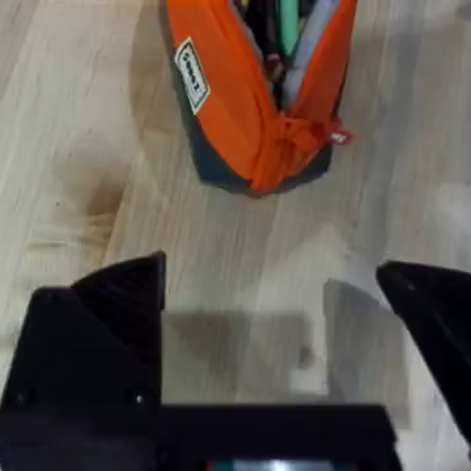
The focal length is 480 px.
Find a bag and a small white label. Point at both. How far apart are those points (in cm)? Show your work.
Bag: at (262, 122), depth ~ 22.3 cm
Small white label: at (189, 64), depth ~ 25.6 cm
Gap in the image plane ~ 5.1 cm
Depth gap = 25.6 - 22.3 = 3.3 cm
Total distance = sqrt(gap in the image plane**2 + depth gap**2) = sqrt(5.1**2 + 3.3**2) = 6.1 cm
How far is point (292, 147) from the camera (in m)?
0.23
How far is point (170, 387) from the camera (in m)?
0.26
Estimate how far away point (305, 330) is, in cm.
27.1
